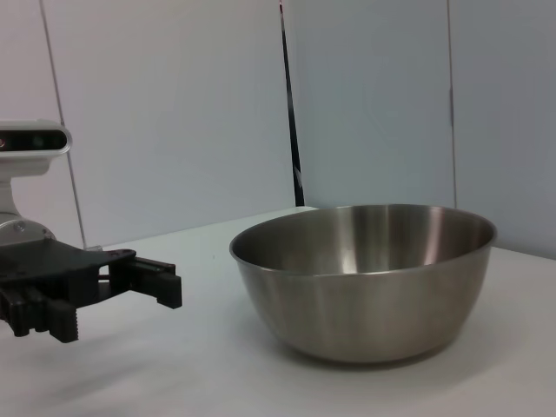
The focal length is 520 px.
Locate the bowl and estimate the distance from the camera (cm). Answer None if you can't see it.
(365,278), 34.9 centimeters
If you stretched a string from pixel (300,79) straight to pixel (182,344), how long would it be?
Approx. 66.2 centimeters
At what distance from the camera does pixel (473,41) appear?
Approx. 64.2 centimeters
